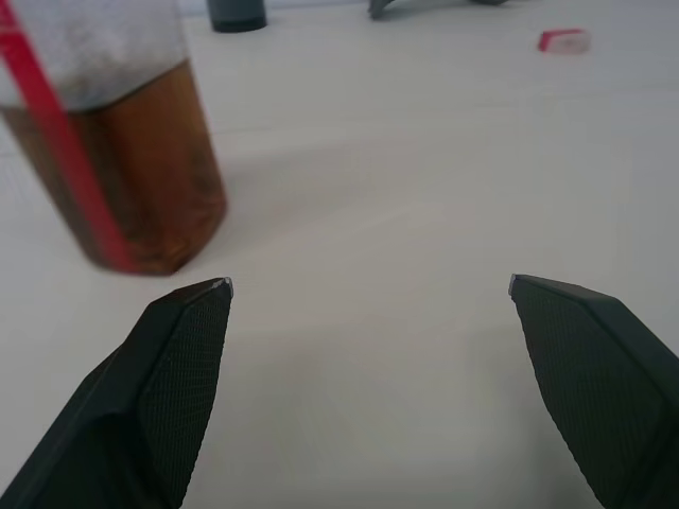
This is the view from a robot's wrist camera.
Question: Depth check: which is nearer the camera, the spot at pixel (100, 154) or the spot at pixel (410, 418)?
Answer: The nearer one is the spot at pixel (410, 418).

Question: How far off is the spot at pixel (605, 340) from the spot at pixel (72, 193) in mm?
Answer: roughly 153 mm

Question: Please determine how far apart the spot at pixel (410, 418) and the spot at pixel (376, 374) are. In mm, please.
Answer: 15 mm or so.

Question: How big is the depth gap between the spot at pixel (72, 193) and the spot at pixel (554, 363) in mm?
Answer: Around 56 mm deeper.

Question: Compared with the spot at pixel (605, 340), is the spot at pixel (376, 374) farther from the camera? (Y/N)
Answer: Y.

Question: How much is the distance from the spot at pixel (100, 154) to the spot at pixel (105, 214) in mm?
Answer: Around 22 mm.

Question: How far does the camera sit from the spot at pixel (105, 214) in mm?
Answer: Looks like 141 mm.

